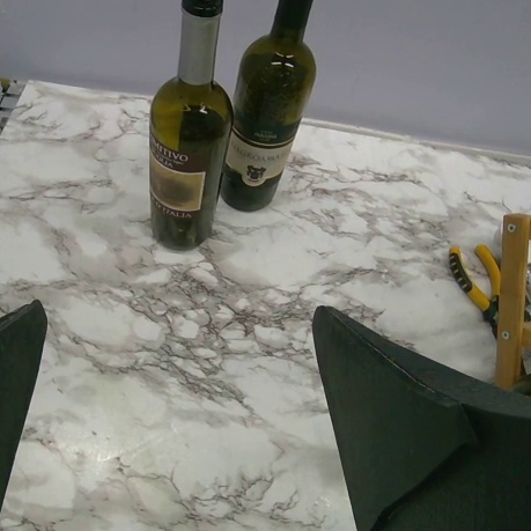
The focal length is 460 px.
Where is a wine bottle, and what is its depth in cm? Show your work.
Location: (191, 108)
Edge pixels: (150, 112), (231, 116)
Apparent size = √((231 - 150)² + (116 - 112)²) = 81 px
Actual size ≈ 6.9 cm
Distance from the camera = focal length × actual size / apparent size = 460 × 6.9 / 81 = 39.2 cm
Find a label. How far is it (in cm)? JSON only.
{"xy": [176, 171], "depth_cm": 41.4}
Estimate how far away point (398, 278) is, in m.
0.548
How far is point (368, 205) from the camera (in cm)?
60.0
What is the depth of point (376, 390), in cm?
9.8
